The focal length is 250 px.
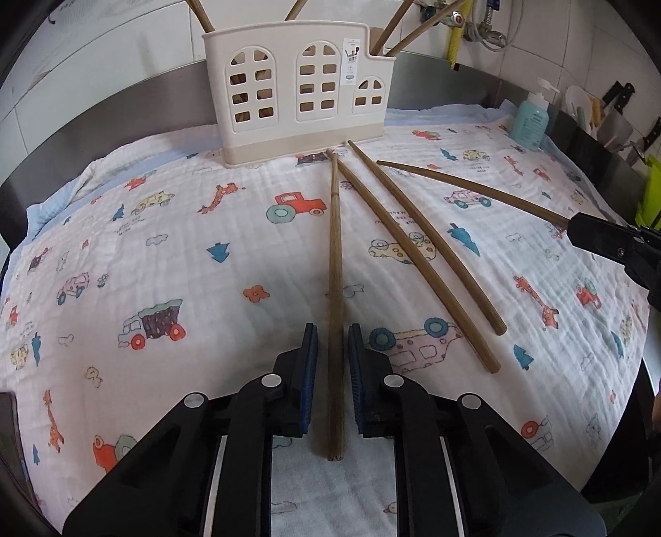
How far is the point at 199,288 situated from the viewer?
14.1 cm

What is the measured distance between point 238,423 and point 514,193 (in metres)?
0.316

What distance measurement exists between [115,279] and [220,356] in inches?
4.50

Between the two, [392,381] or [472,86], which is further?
[472,86]

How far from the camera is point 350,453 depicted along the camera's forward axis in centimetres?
9.1

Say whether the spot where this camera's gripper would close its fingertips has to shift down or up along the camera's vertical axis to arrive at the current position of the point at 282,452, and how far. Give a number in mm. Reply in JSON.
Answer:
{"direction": "down", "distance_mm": 48}

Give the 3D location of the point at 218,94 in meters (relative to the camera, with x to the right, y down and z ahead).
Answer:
(-0.100, -0.151, 0.168)

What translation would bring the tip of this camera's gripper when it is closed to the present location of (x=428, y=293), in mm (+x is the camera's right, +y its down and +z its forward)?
(57, -19, 14)

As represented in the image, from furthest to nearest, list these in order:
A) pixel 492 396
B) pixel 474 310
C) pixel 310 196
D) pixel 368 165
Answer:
pixel 368 165
pixel 310 196
pixel 474 310
pixel 492 396

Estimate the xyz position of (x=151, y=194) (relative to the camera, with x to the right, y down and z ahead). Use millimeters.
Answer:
(-185, -74, 203)

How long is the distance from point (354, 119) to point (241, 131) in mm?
119

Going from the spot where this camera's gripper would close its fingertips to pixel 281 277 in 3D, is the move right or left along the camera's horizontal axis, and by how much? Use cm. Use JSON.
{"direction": "left", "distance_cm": 3.1}

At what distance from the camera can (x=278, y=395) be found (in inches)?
2.93

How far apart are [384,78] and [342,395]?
28.8 centimetres

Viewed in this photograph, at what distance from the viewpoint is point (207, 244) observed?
163 millimetres

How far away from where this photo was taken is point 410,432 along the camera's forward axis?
5.6cm

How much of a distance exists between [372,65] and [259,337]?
10.34 inches

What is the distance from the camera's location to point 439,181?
0.227 m

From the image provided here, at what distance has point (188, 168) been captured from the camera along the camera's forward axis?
230mm

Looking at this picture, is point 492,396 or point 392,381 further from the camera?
point 492,396

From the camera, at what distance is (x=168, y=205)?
191mm

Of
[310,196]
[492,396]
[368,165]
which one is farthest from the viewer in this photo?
[368,165]

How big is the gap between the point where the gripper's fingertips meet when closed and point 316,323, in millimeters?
10

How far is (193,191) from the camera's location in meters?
0.203

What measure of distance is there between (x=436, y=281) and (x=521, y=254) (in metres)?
0.099

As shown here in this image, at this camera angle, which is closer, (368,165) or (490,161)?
(368,165)

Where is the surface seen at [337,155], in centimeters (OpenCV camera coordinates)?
(0.4, -11.0, 23.6)
